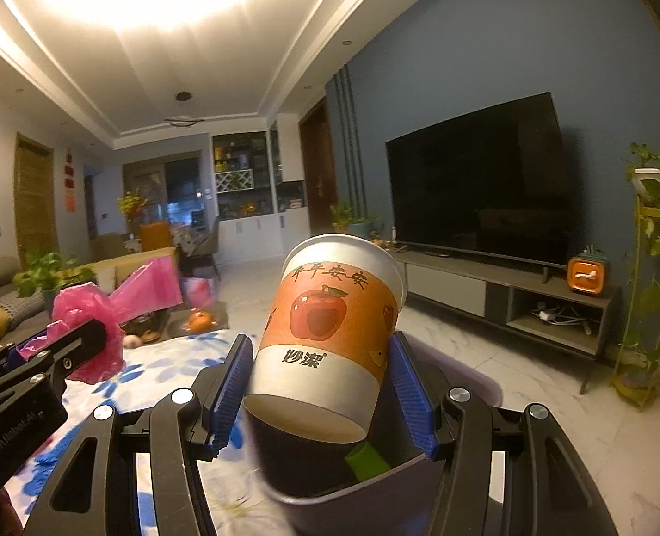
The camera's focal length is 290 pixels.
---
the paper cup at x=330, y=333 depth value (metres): 0.105
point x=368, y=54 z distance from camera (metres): 2.185
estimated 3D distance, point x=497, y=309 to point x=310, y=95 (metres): 3.574
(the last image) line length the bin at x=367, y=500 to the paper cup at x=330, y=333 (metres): 0.140
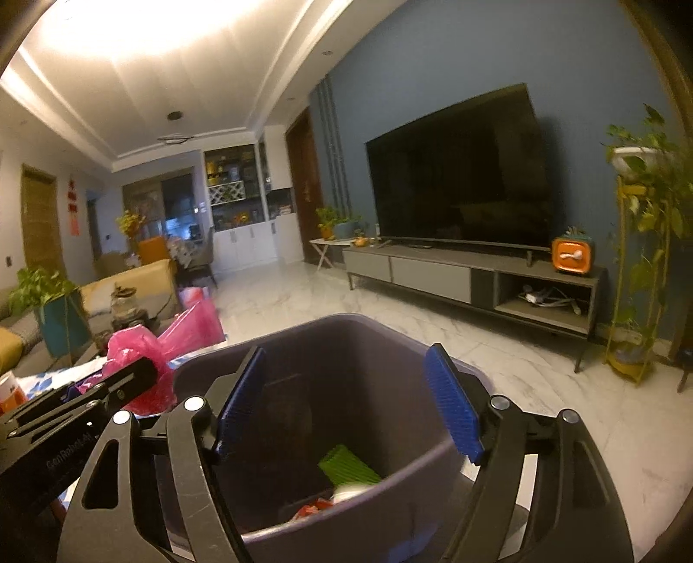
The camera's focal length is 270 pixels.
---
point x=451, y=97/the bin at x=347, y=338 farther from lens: point x=451, y=97
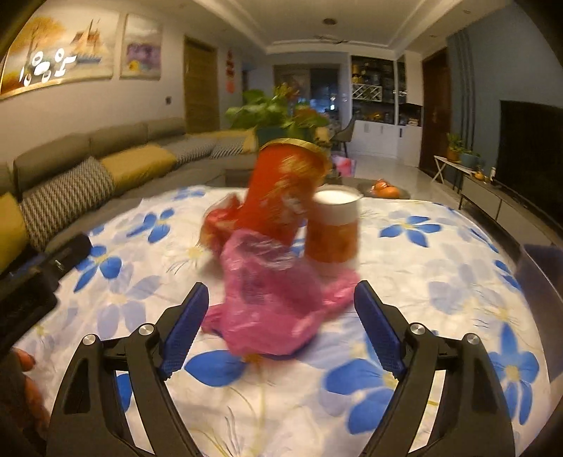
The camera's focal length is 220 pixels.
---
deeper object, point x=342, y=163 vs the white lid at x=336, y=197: point x=342, y=163
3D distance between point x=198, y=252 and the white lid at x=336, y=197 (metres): 0.172
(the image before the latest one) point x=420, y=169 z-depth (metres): 1.583
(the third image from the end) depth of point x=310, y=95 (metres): 3.428
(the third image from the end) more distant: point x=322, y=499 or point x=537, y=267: point x=537, y=267
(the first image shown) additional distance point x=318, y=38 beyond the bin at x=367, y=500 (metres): 2.050
